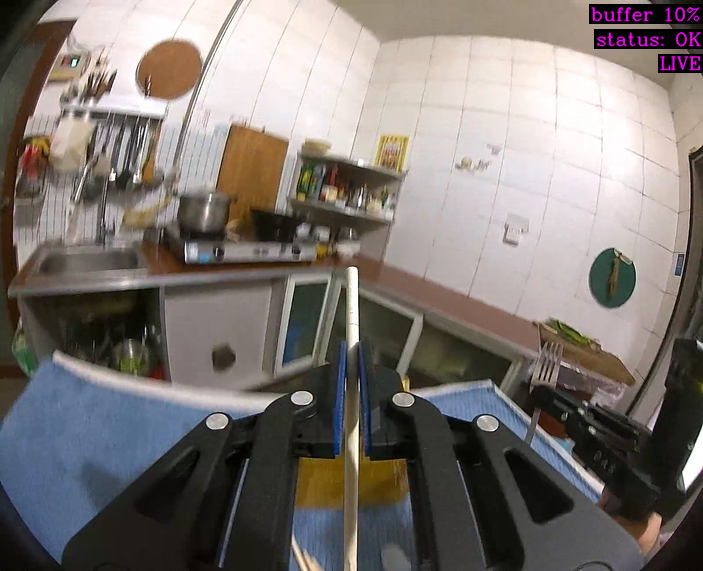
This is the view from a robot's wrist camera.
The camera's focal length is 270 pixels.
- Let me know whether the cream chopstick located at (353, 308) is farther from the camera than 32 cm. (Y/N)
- N.
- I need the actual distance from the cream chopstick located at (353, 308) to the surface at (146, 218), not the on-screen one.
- 137.9 cm.
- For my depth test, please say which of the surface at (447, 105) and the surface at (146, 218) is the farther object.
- The surface at (447, 105).
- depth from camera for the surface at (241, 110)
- 123.5 cm.
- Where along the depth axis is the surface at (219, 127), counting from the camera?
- 118.2 cm.
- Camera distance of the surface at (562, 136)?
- 109.8 cm.
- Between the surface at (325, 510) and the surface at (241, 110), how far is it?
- 170.1 cm.
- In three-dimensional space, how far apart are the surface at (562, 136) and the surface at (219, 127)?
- 200.1 cm.
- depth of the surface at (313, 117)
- 163.8 cm.
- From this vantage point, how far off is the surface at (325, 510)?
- 23.7 cm.
